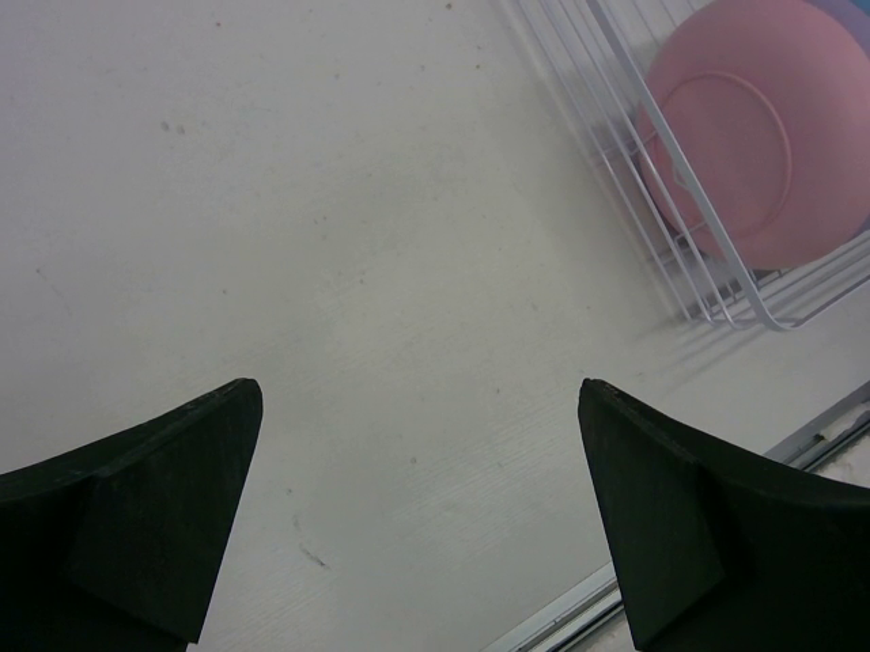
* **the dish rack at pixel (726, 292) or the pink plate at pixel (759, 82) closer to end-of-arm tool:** The pink plate
